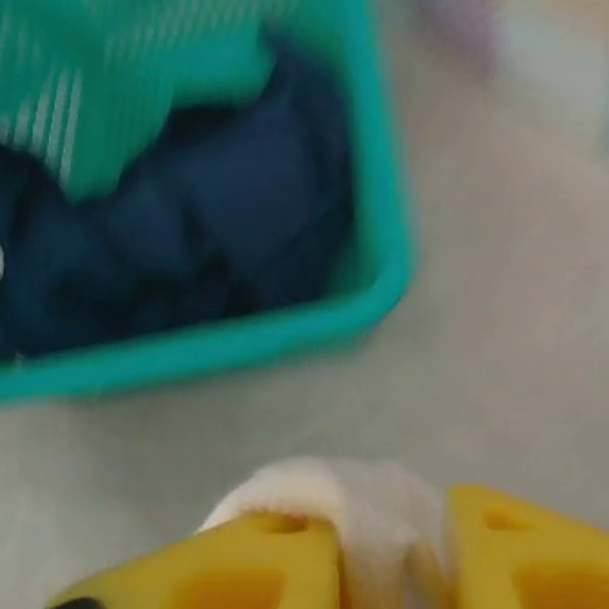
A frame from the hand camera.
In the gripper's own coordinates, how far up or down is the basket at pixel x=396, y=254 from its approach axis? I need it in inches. Move the gripper 3 inches down.
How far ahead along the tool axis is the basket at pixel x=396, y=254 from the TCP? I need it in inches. The basket at pixel x=396, y=254 is 9 inches ahead.
